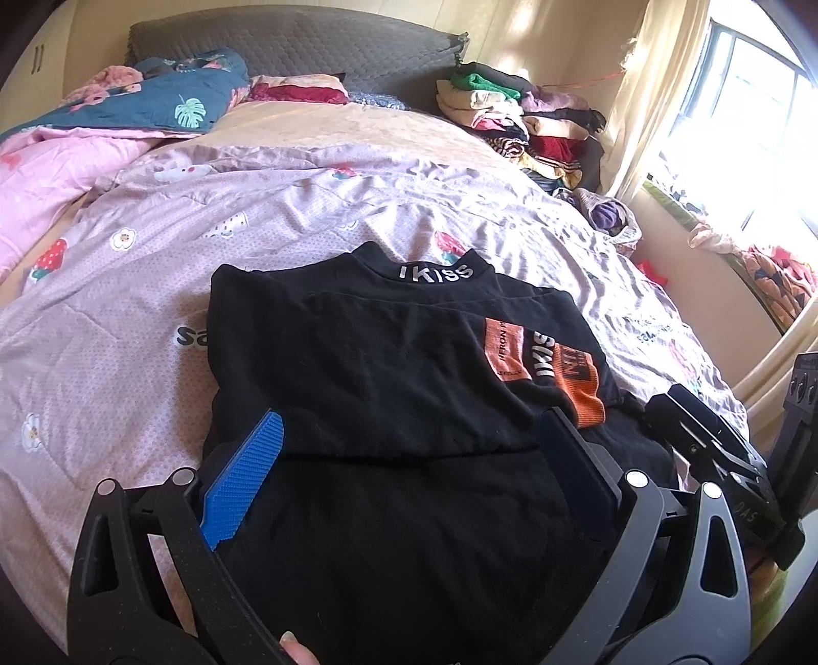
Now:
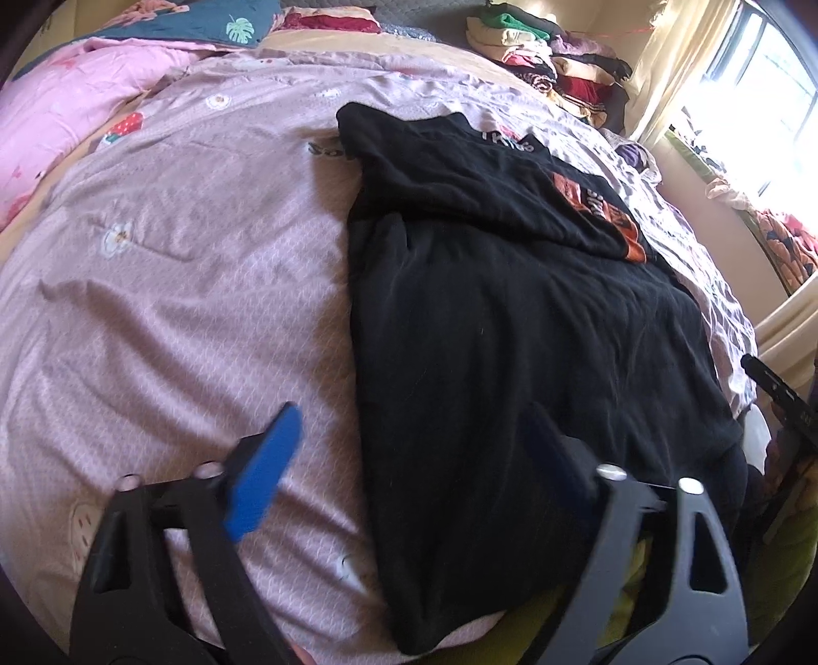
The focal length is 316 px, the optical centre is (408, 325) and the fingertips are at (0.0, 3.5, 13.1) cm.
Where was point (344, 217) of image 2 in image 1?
[198, 454]
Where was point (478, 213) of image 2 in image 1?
[342, 455]
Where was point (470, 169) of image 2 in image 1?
[352, 368]
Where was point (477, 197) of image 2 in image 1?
[346, 428]
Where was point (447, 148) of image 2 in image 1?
[331, 328]
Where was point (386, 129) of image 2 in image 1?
[261, 304]
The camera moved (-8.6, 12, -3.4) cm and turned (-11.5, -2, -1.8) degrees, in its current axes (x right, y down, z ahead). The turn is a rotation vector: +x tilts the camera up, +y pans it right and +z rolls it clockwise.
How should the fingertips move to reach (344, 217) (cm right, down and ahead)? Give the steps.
In image 1: (198, 454)
Lens distortion: too large to triangulate
Depth by eye ≈ 20.8 cm
Right of the camera ≈ -4.4 cm
Down from the camera ≈ -7.5 cm
From the fingertips = (right, down, depth) − fingertips = (-4.4, -7.5, 20.8) − (0.0, 3.5, 13.1) = (-4.4, -11.0, 7.7) cm
Between the fingers? no
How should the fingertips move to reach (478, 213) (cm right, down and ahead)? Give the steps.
In image 1: (342, 455)
Lens distortion: too large to triangulate
Depth by eye ≈ 21.8 cm
Right of the camera ≈ 5.1 cm
Down from the camera ≈ -8.3 cm
From the fingertips = (right, down, depth) − fingertips = (5.1, -8.3, 21.8) − (0.0, 3.5, 13.1) = (5.1, -11.8, 8.7) cm
Between the fingers? no
